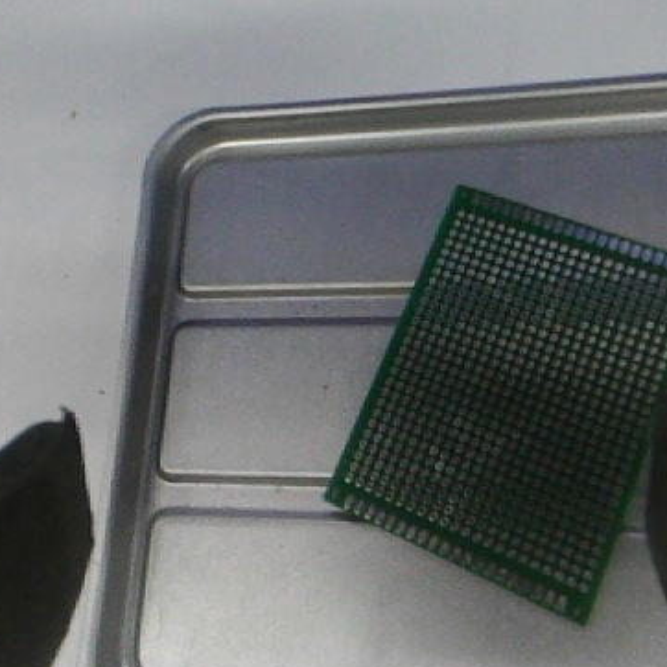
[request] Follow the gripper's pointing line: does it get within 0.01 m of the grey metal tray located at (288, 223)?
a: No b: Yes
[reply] a
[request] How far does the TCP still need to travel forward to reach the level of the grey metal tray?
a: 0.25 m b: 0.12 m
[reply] b
